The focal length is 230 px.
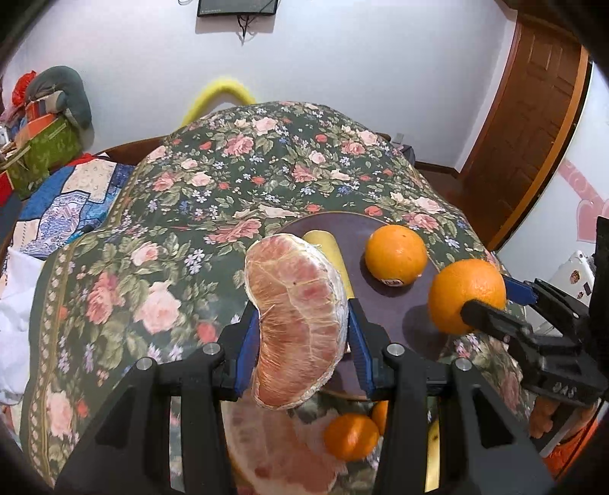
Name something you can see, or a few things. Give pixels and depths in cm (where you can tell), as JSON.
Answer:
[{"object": "peeled pink pomelo segment", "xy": [297, 305], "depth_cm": 10.0}, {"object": "dark purple plate", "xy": [396, 316], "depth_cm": 19.9}, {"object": "floral cloth", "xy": [228, 183], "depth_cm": 36.8}, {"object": "small mandarin", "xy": [350, 436], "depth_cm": 10.9}, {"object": "wooden door", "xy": [533, 126]}]

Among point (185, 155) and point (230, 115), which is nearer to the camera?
point (185, 155)

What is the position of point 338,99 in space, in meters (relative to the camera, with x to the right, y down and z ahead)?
(0.212, -0.912, 1.247)

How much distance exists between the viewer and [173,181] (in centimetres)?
34.8

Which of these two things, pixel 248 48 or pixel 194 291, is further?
pixel 248 48

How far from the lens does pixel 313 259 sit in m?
0.105

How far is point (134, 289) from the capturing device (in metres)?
0.166

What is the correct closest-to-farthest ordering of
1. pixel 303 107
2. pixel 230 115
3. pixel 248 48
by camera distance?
1. pixel 230 115
2. pixel 303 107
3. pixel 248 48

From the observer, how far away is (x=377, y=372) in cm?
6.9

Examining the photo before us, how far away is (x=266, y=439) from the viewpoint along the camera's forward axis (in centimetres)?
10.8

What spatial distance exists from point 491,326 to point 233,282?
7.85 inches

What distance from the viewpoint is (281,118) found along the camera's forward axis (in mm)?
473

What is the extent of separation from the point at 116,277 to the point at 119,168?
0.682m

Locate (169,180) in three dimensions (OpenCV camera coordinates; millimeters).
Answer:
(-236, -114, 350)

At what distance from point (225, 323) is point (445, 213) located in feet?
1.215

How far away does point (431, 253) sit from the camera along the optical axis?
0.262m

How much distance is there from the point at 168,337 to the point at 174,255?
0.086 m

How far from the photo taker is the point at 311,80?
112.0cm
